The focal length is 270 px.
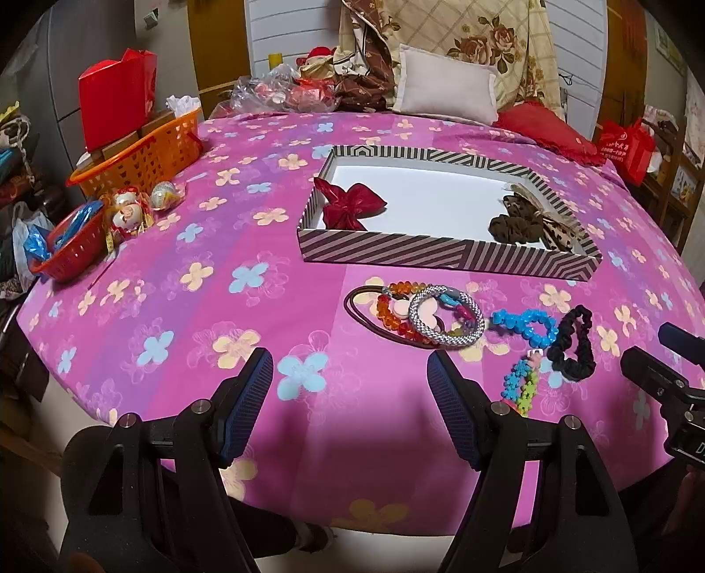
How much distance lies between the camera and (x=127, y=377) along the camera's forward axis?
0.549 feet

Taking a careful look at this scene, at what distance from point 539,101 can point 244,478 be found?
1.376 m

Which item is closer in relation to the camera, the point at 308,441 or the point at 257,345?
the point at 308,441

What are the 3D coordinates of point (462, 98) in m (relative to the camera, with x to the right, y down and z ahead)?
(0.415, -0.694, 0.750)

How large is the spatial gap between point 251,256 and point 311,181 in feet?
0.548

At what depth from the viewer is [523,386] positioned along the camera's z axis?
15.7cm

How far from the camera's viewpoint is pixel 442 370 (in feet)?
0.326

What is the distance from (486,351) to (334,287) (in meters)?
0.135

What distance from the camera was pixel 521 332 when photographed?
0.188m

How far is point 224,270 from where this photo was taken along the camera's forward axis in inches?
9.81

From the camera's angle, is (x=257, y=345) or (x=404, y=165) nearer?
(x=257, y=345)

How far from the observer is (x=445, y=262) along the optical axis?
0.765 ft

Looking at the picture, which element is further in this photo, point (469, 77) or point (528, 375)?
point (469, 77)

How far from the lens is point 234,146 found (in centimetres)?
52.0

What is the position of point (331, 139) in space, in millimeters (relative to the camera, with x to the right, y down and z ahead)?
(-36, -305, 499)

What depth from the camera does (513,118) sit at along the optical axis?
26.85 inches

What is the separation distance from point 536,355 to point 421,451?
0.105 m

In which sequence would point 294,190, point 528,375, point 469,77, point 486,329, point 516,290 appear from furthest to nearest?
1. point 469,77
2. point 294,190
3. point 516,290
4. point 486,329
5. point 528,375

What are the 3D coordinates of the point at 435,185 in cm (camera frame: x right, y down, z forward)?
(12.1, -14.5, 34.9)

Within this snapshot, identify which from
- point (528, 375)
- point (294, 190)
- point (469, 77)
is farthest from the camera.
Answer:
point (469, 77)

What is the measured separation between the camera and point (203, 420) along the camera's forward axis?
0.066m

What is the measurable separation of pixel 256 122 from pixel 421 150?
0.584 metres

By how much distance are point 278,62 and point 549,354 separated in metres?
1.366
